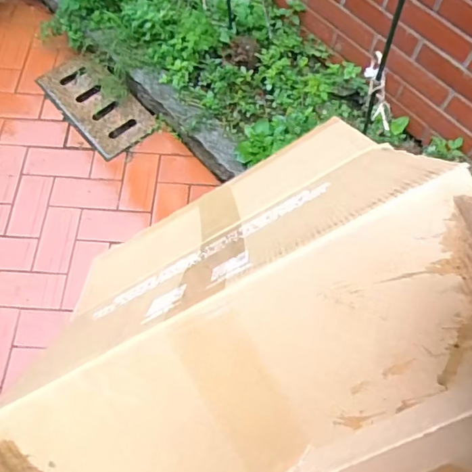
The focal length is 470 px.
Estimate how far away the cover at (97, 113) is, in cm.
148.6
